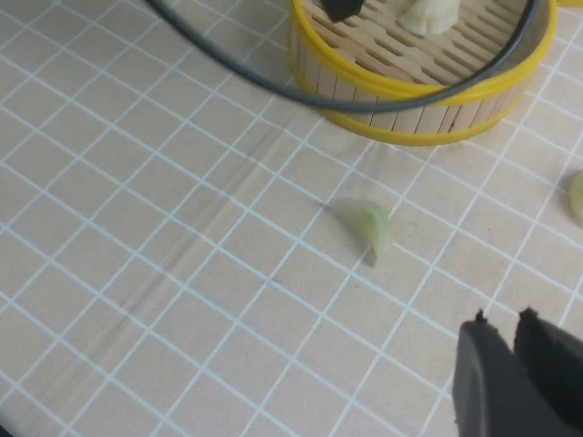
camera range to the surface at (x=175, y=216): 43.5 centimetres
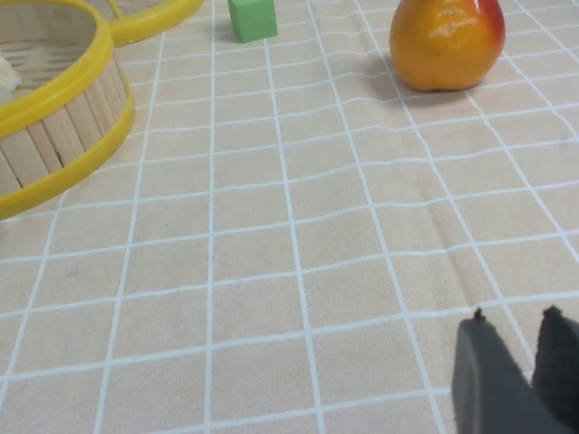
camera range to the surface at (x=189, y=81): 46.4 centimetres
